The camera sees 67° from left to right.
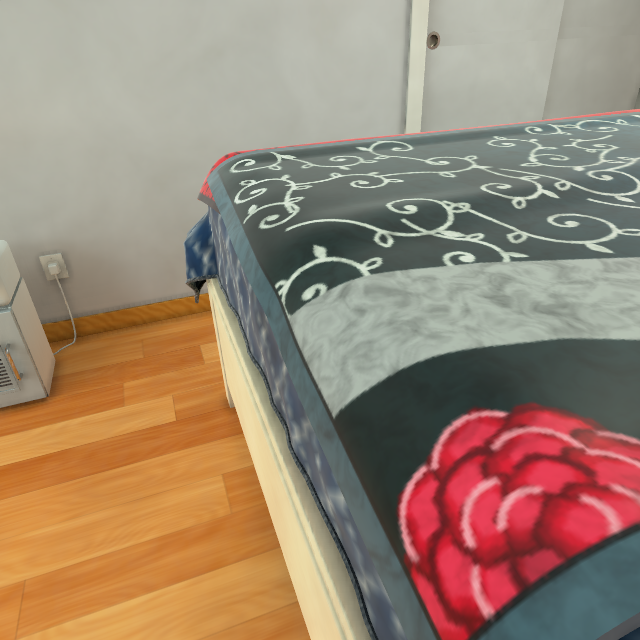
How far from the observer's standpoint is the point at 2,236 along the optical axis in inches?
64.92

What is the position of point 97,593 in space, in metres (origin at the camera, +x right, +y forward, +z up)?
(-0.470, 1.020, -0.578)

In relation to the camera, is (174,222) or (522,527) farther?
(174,222)

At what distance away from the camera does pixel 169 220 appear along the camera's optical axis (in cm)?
181.7

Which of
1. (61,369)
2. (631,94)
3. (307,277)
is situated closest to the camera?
(307,277)

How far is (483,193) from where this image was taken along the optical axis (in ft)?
2.417

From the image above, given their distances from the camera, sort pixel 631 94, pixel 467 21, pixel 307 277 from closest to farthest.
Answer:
pixel 307 277 < pixel 467 21 < pixel 631 94

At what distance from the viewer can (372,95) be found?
185.7cm

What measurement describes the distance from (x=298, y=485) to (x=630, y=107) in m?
2.685

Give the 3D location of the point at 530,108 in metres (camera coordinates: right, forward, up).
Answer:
(0.946, 2.168, 0.950)

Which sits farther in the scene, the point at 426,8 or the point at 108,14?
the point at 426,8

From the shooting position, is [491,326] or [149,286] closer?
[491,326]

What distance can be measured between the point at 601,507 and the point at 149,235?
1793 millimetres

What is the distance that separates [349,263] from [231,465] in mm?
909

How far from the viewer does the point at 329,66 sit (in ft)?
5.751

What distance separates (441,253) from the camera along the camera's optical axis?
0.583m

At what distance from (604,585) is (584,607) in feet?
0.049

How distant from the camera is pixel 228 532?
3.717ft

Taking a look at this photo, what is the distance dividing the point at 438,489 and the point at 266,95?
1.695 meters

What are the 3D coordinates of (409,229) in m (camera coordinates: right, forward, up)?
(0.119, 0.643, 0.120)

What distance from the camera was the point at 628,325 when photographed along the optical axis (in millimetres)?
433

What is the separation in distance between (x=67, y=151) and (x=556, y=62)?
6.735 ft

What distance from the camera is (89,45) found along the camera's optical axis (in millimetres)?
1482
